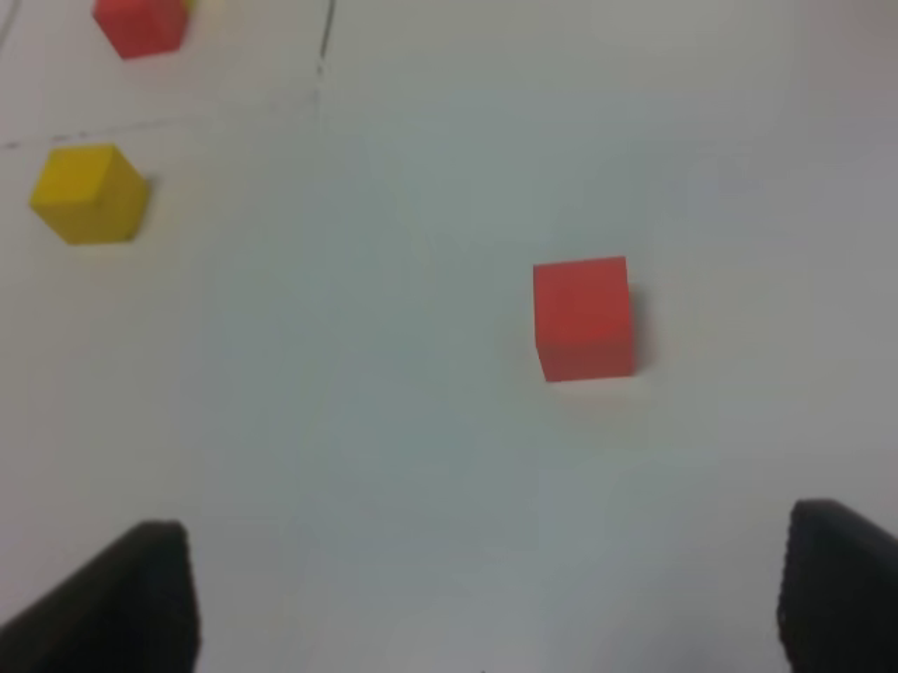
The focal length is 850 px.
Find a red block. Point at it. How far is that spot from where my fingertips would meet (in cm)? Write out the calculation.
Where the fingertips would meet: pixel (469, 550), depth ≈ 12.0 cm
Red block: pixel (581, 297), depth ≈ 35.6 cm
Ahead = object depth - fingertip depth = 35.6 - 12.0 = 23.6 cm
Right of the fingertips ≈ 5.2 cm
Down from the fingertips ≈ -4.6 cm
Straight-line distance = √(ahead² + right² + down²) = √(23.6² + 5.2² + (-4.6)²) = 24.6 cm
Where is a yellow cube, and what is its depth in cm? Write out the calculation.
Position in the image: (91, 196)
Edges: (87, 147), (93, 243)
Apparent size = √((93 - 87)² + (243 - 147)²) = 96 px
True size ≈ 5.1 cm
Depth = focal length × true size / apparent size = 850 × 5.1 / 96 = 45.2 cm
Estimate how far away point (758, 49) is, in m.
0.453
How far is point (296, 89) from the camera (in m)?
0.509
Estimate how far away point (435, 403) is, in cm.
38.2
